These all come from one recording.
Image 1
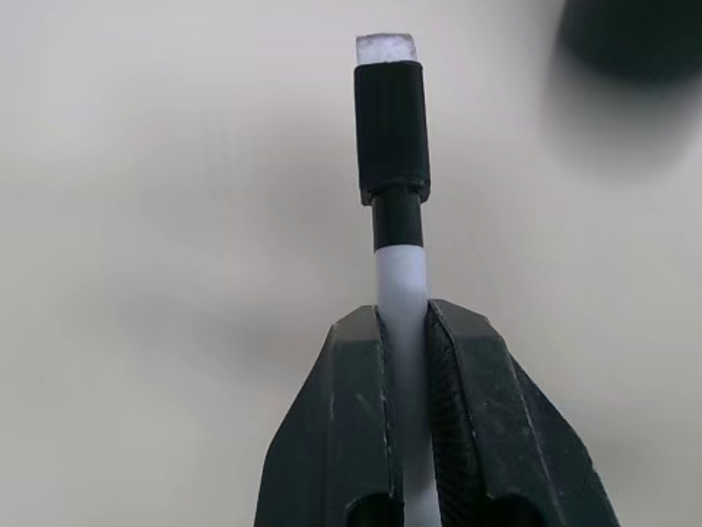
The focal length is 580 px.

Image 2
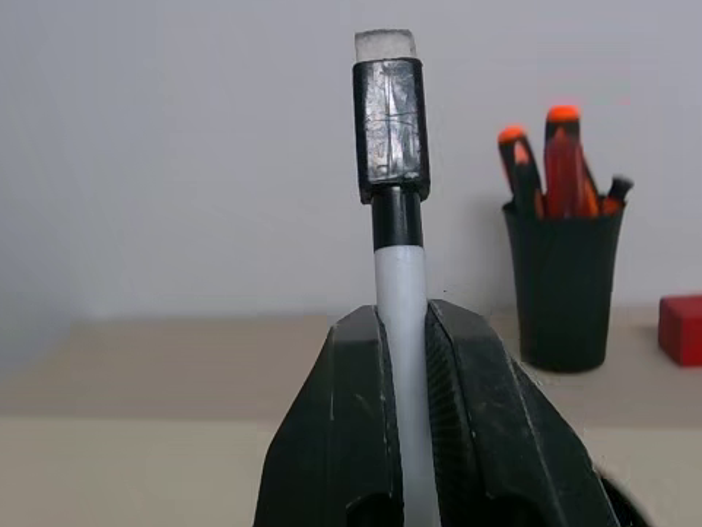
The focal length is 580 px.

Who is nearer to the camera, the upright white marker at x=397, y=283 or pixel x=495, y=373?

The nearer one is pixel x=495, y=373.

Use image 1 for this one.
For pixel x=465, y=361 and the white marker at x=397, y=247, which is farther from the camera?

The white marker at x=397, y=247.

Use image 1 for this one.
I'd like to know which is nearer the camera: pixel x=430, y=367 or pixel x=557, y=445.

Pixel x=557, y=445, it seems.

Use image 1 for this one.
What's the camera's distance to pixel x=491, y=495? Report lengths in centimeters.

Close to 5.7 centimeters.

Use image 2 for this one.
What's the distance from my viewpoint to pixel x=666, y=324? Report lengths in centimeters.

Pixel x=666, y=324 sits about 41.9 centimeters away.

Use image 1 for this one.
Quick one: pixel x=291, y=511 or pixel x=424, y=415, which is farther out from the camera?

Pixel x=424, y=415 is more distant.

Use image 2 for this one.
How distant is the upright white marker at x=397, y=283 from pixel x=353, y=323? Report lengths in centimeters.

Roughly 1.2 centimeters in a straight line.

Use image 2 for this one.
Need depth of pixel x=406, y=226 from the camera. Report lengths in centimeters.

It's about 10.2 centimeters away.

